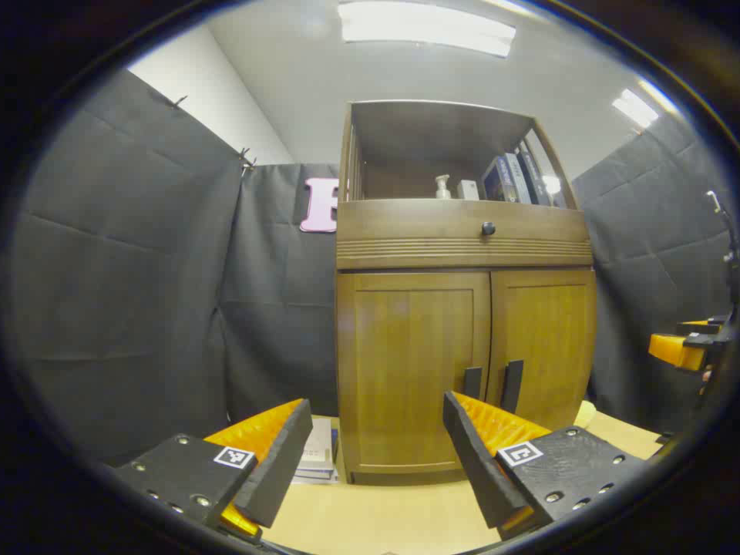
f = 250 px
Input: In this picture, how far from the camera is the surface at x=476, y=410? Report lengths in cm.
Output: 9.8 cm
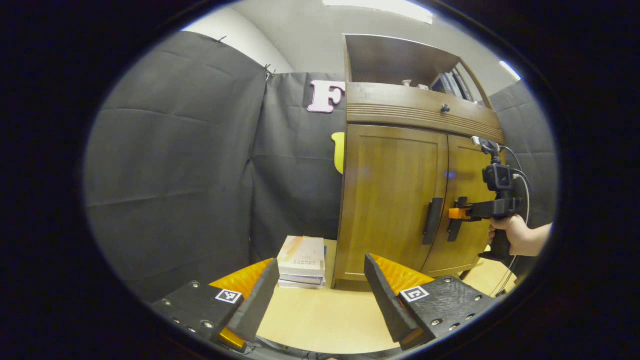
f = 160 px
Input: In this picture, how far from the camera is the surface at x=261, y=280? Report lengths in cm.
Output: 8.6 cm
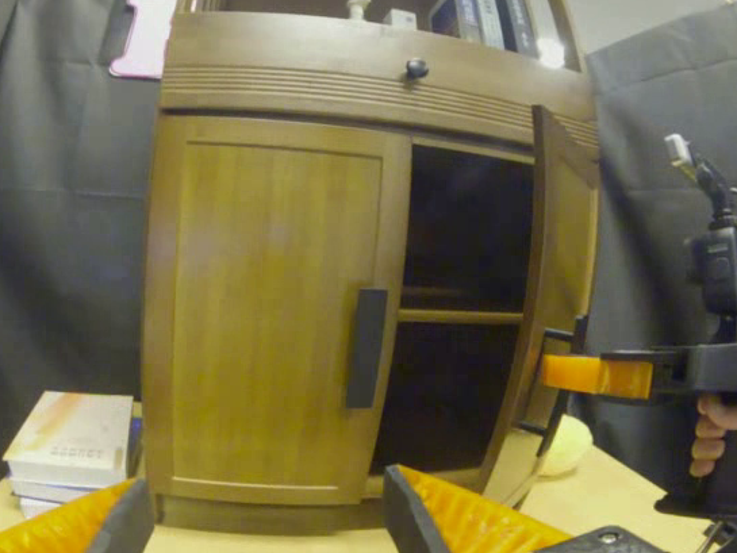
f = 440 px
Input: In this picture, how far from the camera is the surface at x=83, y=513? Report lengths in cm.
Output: 8.1 cm
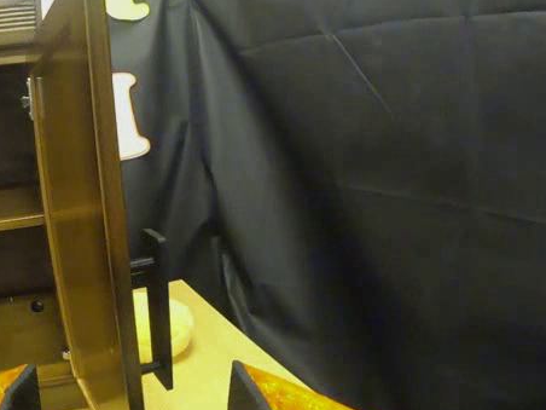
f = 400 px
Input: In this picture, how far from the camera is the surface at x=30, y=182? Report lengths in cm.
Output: 61.9 cm
